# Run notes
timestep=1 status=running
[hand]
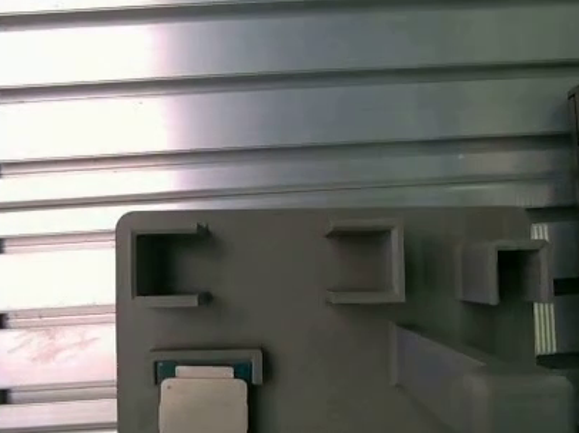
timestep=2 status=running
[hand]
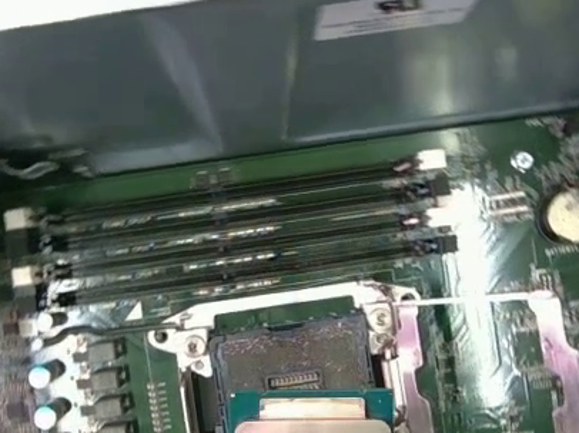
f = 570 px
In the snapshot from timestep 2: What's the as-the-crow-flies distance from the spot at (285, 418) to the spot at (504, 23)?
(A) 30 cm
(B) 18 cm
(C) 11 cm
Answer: (C) 11 cm
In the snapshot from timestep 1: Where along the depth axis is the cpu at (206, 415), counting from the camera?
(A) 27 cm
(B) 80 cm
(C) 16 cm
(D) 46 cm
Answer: (A) 27 cm
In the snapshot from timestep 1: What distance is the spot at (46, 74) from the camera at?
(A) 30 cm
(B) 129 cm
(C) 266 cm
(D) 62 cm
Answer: (A) 30 cm
